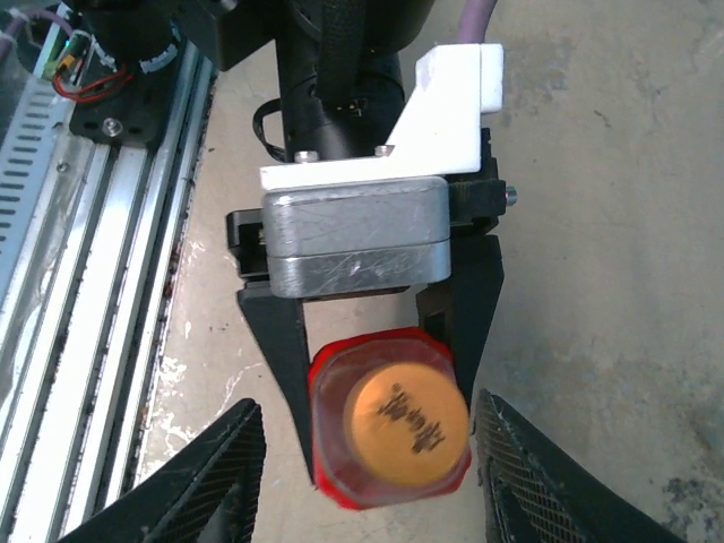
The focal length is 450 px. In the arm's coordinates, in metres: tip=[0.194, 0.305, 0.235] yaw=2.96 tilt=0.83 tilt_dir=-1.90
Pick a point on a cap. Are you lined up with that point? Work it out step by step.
Cap: pixel (405, 412)
Where the gripper would land if lowered straight down: (365, 420)
Gap right in the image ≈ 0.009 m
Gap up in the image ≈ 0.002 m
Image right, in the arm's axes = (cos(yaw), sin(yaw)) = (cos(2.96), sin(2.96)) = (-0.984, 0.181)
Image up, in the arm's axes = (-sin(yaw), cos(yaw)) = (-0.181, -0.984)
Move = gap right × image right + gap up × image up = 0.009 × (-0.984, 0.181) + 0.002 × (-0.181, -0.984) = (-0.009, 0.000) m
New position = tip + move = (0.194, 0.305) + (-0.009, 0.000) = (0.185, 0.305) m
Length of the move = √((-0.009)² + 0.000²) = 0.009 m
Lined up (within 0.02 m)? 0.009 < 0.02, so yes
